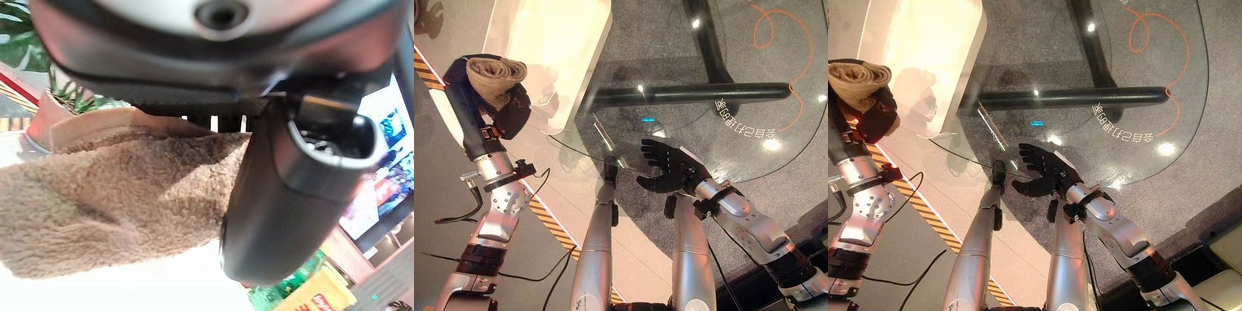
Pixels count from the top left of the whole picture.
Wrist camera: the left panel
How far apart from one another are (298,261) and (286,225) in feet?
0.076

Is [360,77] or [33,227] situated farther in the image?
[33,227]

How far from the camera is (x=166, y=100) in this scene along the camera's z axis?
0.063 meters

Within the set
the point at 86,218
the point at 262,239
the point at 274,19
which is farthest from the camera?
the point at 86,218

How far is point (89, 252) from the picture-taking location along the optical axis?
0.288 ft

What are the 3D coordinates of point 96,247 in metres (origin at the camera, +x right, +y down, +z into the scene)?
(-0.054, 0.037, 0.088)

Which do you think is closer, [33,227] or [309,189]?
[309,189]

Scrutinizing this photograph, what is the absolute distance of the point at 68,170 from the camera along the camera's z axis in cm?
9.4

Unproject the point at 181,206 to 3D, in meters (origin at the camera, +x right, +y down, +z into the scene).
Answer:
(-0.016, 0.019, 0.090)

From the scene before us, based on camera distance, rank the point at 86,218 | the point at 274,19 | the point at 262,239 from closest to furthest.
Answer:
the point at 274,19, the point at 262,239, the point at 86,218

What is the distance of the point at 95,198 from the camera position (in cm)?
9.2

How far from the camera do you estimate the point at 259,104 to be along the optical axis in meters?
0.065

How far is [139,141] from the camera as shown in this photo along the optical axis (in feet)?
0.314

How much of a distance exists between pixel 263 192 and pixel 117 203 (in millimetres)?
67

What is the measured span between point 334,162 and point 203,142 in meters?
0.061

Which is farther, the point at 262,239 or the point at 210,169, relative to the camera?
the point at 210,169

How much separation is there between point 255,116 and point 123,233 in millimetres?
76

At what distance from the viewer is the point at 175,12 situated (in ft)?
0.137

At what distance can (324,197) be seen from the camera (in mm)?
53

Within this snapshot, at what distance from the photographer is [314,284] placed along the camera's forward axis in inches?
15.12

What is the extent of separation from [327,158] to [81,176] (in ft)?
0.336

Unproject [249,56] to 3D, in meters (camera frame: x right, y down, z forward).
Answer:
(0.008, -0.026, 0.047)
